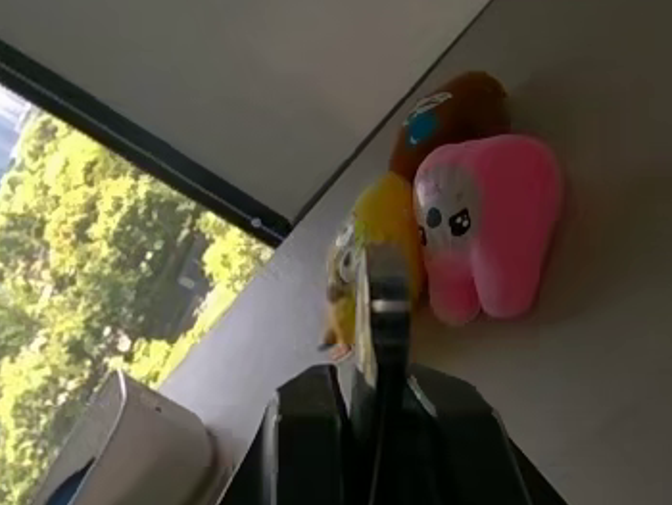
the pink toy near (x=488, y=192) span across	6.8 cm
dist the pink toy near (x=488, y=192) to the yellow toy near (x=381, y=217)	8.0 cm
the pink toy near (x=488, y=192) depth value	35.9 cm
depth to the yellow toy near (x=381, y=217)	42.6 cm
